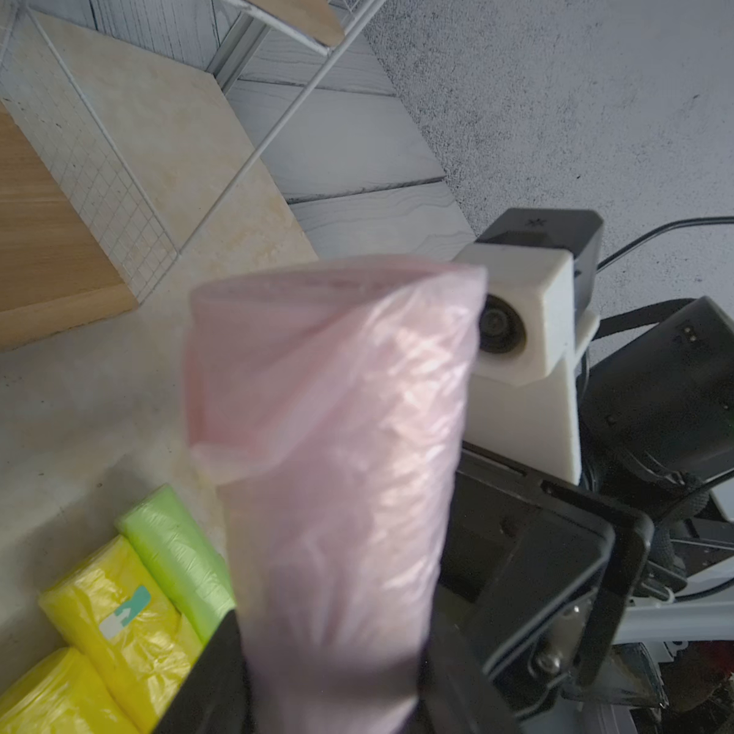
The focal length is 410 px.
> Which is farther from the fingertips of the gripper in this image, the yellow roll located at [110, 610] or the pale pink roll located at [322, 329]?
The yellow roll.
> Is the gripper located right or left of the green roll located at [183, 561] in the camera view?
Right.
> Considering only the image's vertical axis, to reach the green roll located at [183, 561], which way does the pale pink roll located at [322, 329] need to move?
Down.
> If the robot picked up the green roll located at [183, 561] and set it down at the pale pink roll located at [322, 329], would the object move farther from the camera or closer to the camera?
Closer.
